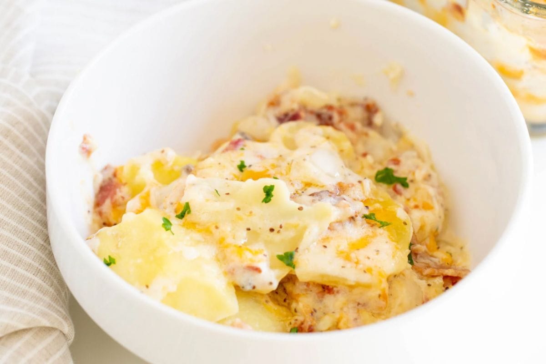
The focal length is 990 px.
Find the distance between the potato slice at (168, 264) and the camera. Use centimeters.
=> 28.0 cm
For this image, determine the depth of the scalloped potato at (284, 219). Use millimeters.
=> 298 mm
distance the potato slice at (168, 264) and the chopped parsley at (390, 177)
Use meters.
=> 0.096 m
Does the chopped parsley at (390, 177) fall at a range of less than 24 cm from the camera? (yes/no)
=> no
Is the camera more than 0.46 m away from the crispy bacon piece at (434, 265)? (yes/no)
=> no
